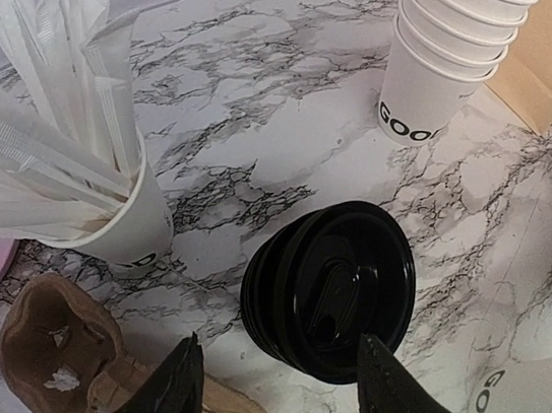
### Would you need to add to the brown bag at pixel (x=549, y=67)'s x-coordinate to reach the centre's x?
no

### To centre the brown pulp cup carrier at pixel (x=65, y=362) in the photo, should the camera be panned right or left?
left

